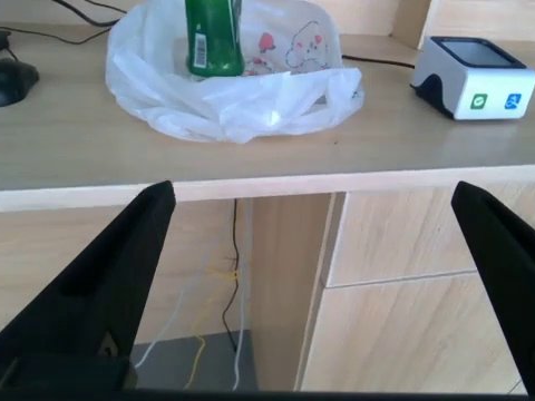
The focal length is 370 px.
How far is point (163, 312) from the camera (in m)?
1.101
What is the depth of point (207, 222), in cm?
92.1
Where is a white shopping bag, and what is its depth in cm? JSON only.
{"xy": [234, 95], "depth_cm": 25.3}
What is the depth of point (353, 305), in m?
0.445
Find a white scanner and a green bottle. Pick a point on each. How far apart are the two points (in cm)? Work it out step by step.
White scanner: at (477, 77), depth ≈ 39.9 cm
Green bottle: at (212, 36), depth ≈ 39.8 cm
Difference in the image plane ≈ 29.3 cm
Depth difference = 39.9 − 39.8 = 0.1 cm
Straight-line distance = √(difference in the image plane² + depth difference²) = √(29.3² + 0.1²) = 29.3 cm
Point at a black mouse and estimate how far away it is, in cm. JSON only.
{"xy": [0, 81], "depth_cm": 36.9}
